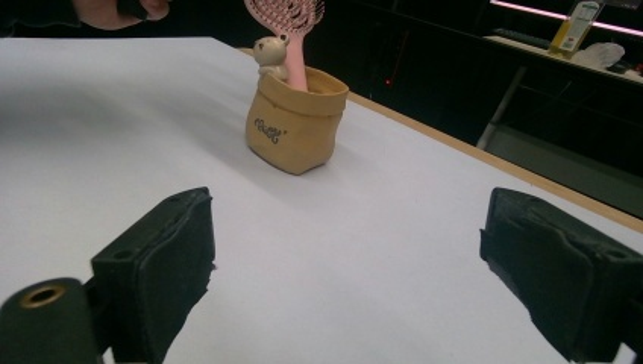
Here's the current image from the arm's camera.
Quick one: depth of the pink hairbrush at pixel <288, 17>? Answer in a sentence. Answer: The estimated depth of the pink hairbrush at pixel <288, 17> from the camera is 298 mm.
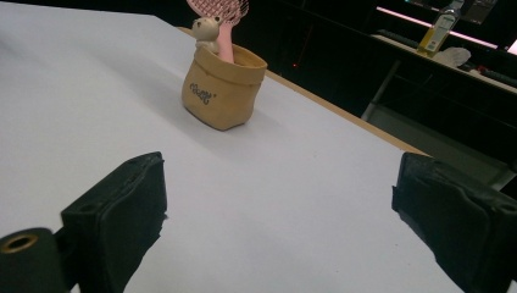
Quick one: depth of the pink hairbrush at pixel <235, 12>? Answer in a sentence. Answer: The estimated depth of the pink hairbrush at pixel <235, 12> from the camera is 304 mm.
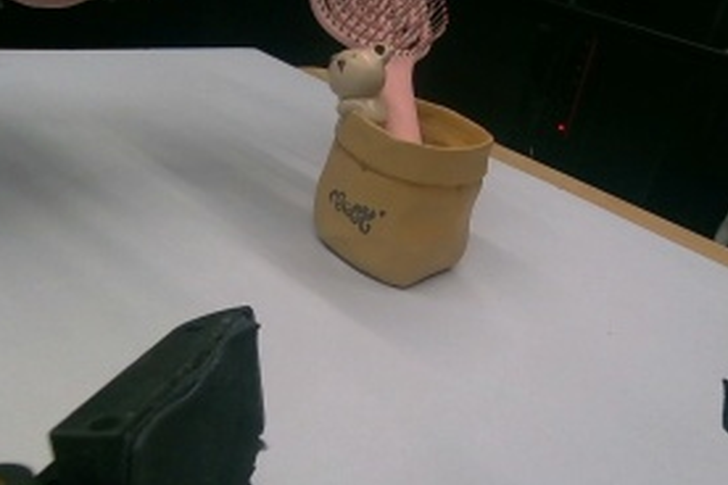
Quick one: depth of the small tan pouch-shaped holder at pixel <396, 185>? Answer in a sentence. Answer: The estimated depth of the small tan pouch-shaped holder at pixel <396, 185> from the camera is 266 mm.
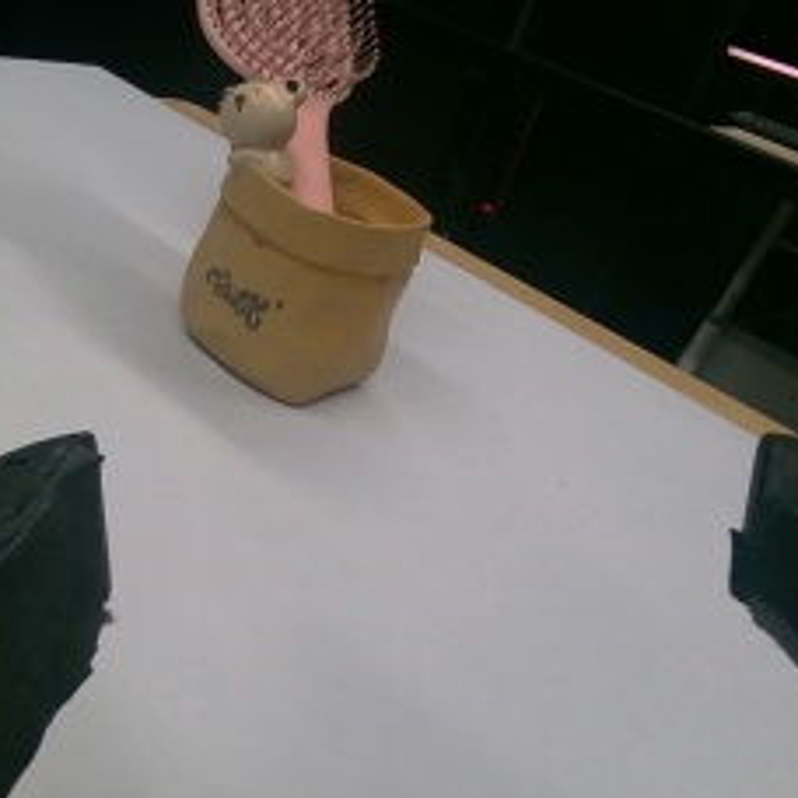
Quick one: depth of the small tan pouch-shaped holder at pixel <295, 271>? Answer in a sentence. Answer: The estimated depth of the small tan pouch-shaped holder at pixel <295, 271> from the camera is 266 mm.
